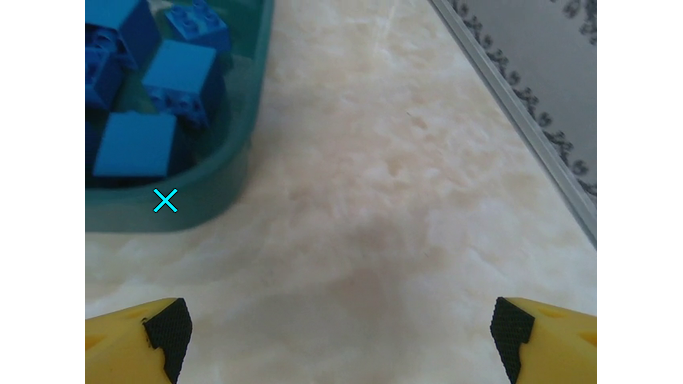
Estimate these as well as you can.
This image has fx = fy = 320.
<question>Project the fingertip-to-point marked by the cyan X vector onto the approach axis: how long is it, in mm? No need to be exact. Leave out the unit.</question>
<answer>43</answer>
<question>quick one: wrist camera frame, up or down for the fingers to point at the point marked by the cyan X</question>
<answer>up</answer>
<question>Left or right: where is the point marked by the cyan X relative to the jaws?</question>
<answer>left</answer>
